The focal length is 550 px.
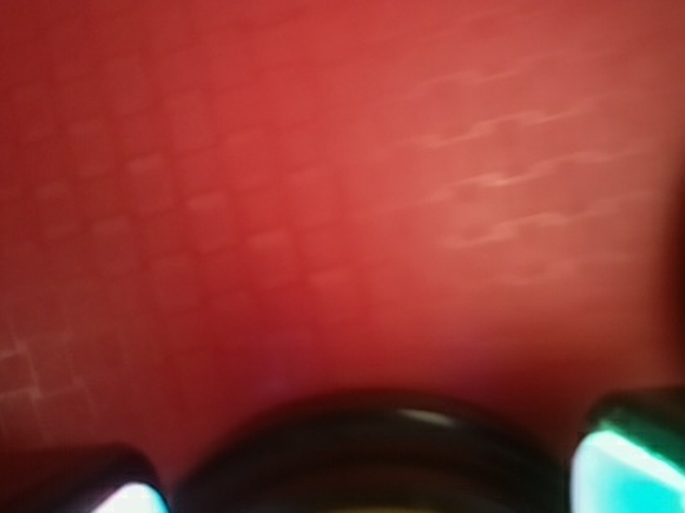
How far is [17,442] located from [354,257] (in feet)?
0.205

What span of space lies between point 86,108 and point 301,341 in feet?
0.163

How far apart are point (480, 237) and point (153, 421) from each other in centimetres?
5.9

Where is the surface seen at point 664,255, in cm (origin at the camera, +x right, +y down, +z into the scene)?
(5.1, 0.0, 8.3)

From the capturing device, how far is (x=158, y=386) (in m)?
0.087

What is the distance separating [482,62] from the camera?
0.085 meters

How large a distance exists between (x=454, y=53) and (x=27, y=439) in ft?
0.301

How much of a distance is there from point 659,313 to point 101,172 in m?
0.091

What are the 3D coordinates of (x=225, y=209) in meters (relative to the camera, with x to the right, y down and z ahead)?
(-0.018, -0.007, 0.086)

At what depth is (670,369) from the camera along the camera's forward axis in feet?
0.271

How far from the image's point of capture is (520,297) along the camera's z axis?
0.276ft

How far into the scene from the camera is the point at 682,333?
0.271ft

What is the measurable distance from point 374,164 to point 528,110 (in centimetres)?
2.6

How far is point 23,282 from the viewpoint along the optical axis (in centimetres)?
8.7

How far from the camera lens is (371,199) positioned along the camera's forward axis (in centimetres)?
8.5

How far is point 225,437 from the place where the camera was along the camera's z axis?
0.086 metres

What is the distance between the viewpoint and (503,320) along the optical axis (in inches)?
3.32

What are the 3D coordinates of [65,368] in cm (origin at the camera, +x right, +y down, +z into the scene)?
(-4.4, 1.8, 8.7)
